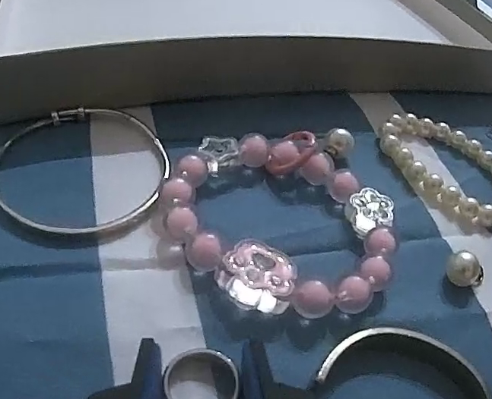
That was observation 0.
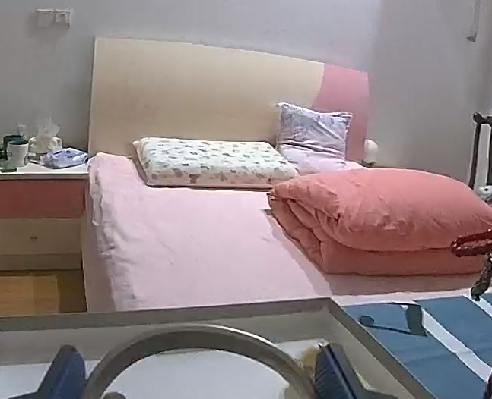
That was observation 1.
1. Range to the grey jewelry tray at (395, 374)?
approx. 36.5 cm
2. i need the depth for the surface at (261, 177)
approx. 194.8 cm
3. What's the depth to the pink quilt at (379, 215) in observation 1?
approx. 130.1 cm
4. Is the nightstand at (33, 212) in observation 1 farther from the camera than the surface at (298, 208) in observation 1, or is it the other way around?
the nightstand at (33, 212) in observation 1
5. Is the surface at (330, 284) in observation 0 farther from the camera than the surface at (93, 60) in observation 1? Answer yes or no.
no
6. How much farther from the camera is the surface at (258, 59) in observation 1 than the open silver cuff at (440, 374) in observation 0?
213.2 cm
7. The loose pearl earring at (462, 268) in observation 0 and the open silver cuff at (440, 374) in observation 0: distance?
approx. 4.2 cm
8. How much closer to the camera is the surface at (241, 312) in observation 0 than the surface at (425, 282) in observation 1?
122.3 cm
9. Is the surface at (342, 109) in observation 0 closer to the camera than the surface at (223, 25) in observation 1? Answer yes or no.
yes
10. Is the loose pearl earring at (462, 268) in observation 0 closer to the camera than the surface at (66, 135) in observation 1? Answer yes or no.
yes
